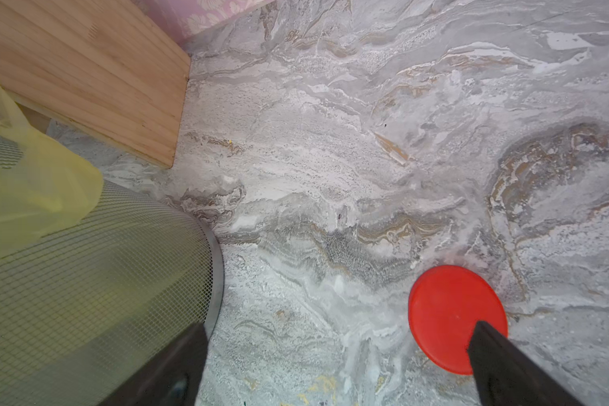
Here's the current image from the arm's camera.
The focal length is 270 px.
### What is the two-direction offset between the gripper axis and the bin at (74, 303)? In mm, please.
169 mm left, 53 mm down.

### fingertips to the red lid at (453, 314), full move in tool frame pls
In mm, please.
85 mm right, 76 mm down, 73 mm forward.

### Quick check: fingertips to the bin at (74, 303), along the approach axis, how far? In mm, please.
59 mm.

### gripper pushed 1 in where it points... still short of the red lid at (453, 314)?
Yep.

